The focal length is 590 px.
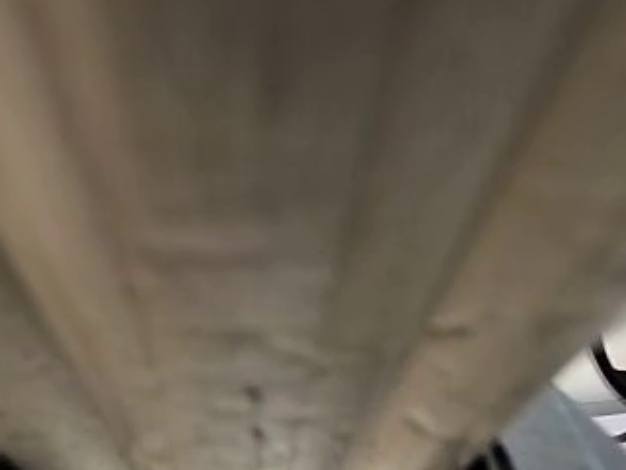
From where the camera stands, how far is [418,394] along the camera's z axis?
0.059 m

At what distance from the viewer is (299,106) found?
0.041 m

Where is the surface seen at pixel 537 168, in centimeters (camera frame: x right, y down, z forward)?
(1.6, -0.5, 4.7)

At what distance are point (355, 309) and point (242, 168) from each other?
0.016 metres

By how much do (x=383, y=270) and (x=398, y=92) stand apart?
14mm

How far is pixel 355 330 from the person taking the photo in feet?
0.172

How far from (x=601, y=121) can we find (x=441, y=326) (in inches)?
0.79

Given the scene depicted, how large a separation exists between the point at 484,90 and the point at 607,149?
0.034ft

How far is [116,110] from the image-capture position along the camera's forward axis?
40mm

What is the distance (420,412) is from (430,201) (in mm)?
25

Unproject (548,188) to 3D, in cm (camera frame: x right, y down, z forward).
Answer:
(1.7, -0.3, 4.8)

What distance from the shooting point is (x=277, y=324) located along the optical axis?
0.051m

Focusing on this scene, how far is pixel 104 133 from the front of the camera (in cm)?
4.1

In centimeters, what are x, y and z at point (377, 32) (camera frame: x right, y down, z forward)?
(0.4, -1.3, 4.1)

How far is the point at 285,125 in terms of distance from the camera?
1.64 inches

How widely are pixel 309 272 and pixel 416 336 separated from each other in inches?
0.49

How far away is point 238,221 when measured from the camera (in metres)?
0.045

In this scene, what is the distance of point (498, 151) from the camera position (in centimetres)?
4.5
